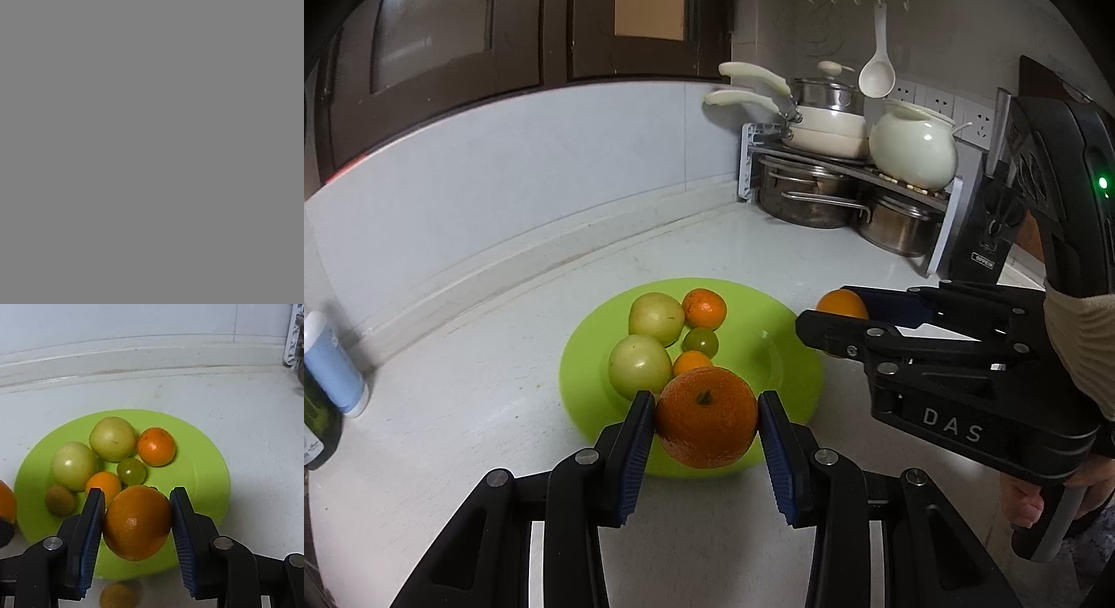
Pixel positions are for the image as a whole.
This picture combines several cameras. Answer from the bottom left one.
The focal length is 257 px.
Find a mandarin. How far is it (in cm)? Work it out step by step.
Location: (156, 445)
Opposite edges: (144, 431), (168, 464)
Size in the image = sqrt((168 - 144)^2 + (464 - 431)^2) = 41 px
Actual size: about 4.2 cm
Distance = focal length * actual size / size in the image = 257 * 4.2 / 41 = 26.3 cm
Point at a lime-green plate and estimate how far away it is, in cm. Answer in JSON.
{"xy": [199, 472], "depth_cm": 25.4}
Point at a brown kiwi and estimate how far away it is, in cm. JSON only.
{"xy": [60, 500], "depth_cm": 21.9}
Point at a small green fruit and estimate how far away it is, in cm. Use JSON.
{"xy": [132, 471], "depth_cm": 24.4}
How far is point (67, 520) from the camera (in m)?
0.094
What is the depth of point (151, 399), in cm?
39.5
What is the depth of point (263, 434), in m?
0.318
